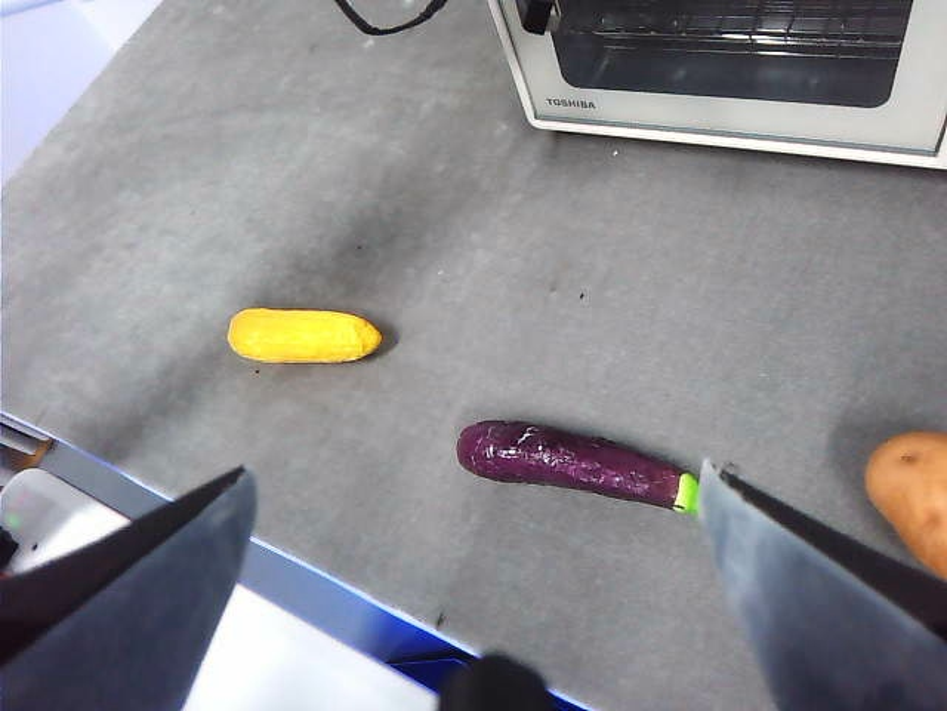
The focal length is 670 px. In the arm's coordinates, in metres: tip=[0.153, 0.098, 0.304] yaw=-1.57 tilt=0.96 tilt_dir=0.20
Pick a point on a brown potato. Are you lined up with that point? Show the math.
Brown potato: pixel (906, 474)
Where the gripper would land if lowered straight down: (615, 673)
Gap right in the image ≈ 0.156 m
Gap up in the image ≈ 0.080 m
Image right, in the arm's axes = (cos(yaw), sin(yaw)) = (cos(-1.57), sin(-1.57)) = (0.001, -1.000)
Image up, in the arm's axes = (-sin(yaw), cos(yaw)) = (1.000, 0.001)
Move = gap right × image right + gap up × image up = 0.156 × (0.001, -1.000) + 0.080 × (1.000, 0.001) = (0.080, -0.156) m
Target = tip + move = (0.153, 0.098) + (0.080, -0.156) = (0.233, -0.058) m
Length of the move = √(0.080² + (-0.156)²) = 0.175 m
Lined up (within 0.02 m)? 0.175 ≥ 0.02, so no
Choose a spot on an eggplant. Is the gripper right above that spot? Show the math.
Eggplant: pixel (521, 452)
Where the gripper would land if lowered straight down: (615, 673)
Gap right in the image ≈ -0.043 m
Gap up in the image ≈ 0.119 m
Image right, in the arm's axes = (cos(yaw), sin(yaw)) = (cos(-1.57), sin(-1.57)) = (0.001, -1.000)
Image up, in the arm's axes = (-sin(yaw), cos(yaw)) = (1.000, 0.001)
Move = gap right × image right + gap up × image up = -0.043 × (0.001, -1.000) + 0.119 × (1.000, 0.001) = (0.119, 0.043) m
Target = tip + move = (0.153, 0.098) + (0.119, 0.043) = (0.272, 0.141) m
Length of the move = √(0.119² + 0.043²) = 0.127 m
Lined up (within 0.02 m)? 0.127 ≥ 0.02, so no
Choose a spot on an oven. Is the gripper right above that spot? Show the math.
Oven: pixel (817, 77)
Where the gripper would land if lowered straight down: (615, 673)
Gap right in the image ≈ 0.165 m
Gap up in the image ≈ 0.327 m
Image right, in the arm's axes = (cos(yaw), sin(yaw)) = (cos(-1.57), sin(-1.57)) = (0.001, -1.000)
Image up, in the arm's axes = (-sin(yaw), cos(yaw)) = (1.000, 0.001)
Move = gap right × image right + gap up × image up = 0.165 × (0.001, -1.000) + 0.327 × (1.000, 0.001) = (0.327, -0.165) m
Target = tip + move = (0.153, 0.098) + (0.327, -0.165) = (0.480, -0.067) m
Length of the move = √(0.327² + (-0.165)²) = 0.366 m
Lined up (within 0.02 m)? 0.366 ≥ 0.02, so no
